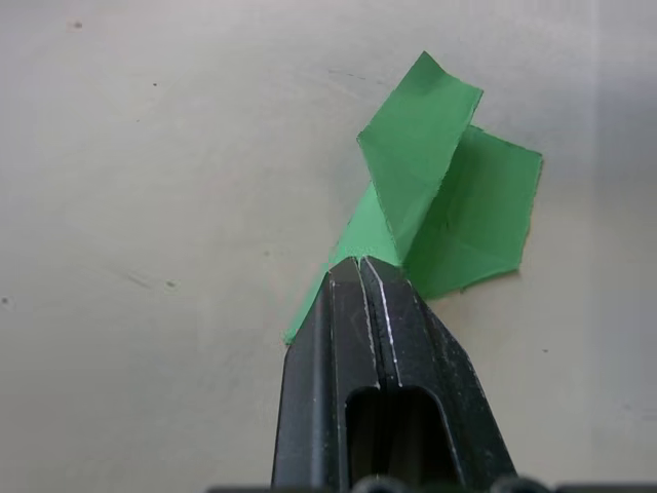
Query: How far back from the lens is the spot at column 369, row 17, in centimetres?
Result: 26.1 cm
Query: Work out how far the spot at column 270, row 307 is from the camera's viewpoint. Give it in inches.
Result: 5.9 in
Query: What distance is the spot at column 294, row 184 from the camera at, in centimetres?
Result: 18.2 cm
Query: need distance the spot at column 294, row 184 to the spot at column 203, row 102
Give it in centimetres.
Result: 7.1 cm
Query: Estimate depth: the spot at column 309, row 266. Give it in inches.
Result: 6.3 in
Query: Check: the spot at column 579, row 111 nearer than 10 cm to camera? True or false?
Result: false
